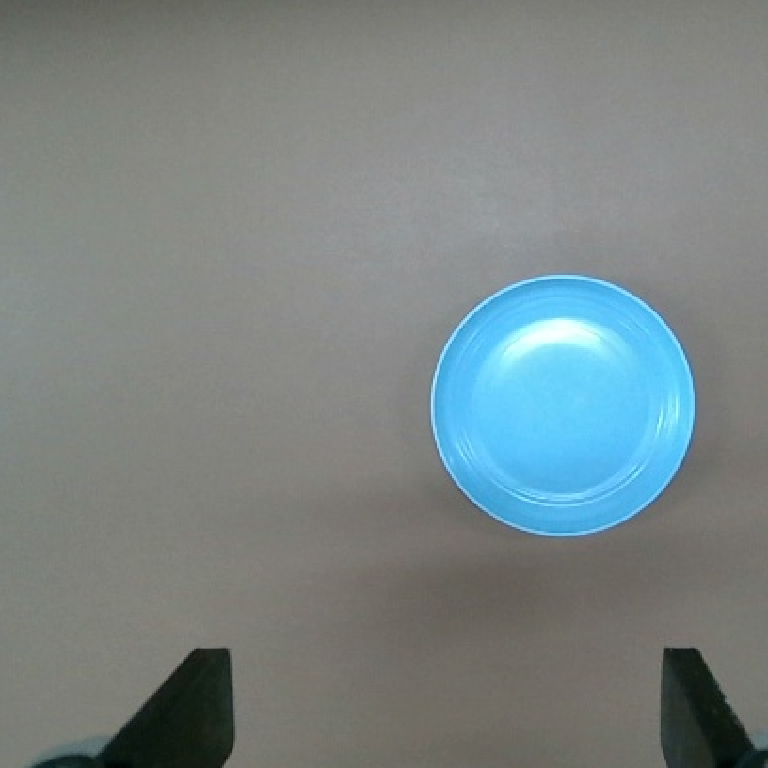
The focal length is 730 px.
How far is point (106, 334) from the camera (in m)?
0.579
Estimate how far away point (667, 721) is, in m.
0.143
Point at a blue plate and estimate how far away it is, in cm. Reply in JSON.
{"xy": [561, 390], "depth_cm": 56.5}
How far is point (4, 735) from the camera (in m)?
0.609
